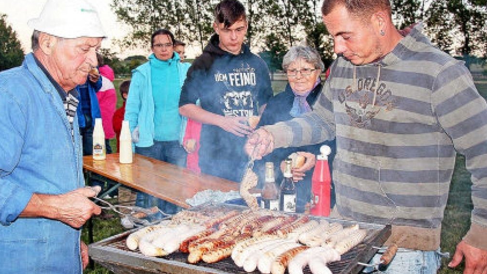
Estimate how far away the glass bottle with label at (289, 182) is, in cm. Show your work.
Edges: (288, 158), (288, 212)
Actual size ≈ 36.8 cm
Apparent size = 212 - 158 = 54 px
Focal length ≈ 450 px
Depth = focal length × actual size / apparent size = 450 × 36.8 / 54 = 306.7 cm
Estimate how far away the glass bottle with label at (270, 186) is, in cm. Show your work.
Edges: (270, 161), (270, 209)
Actual size ≈ 35.0 cm
Apparent size = 209 - 161 = 48 px
Depth = focal length × actual size / apparent size = 450 × 35.0 / 48 = 328.1 cm
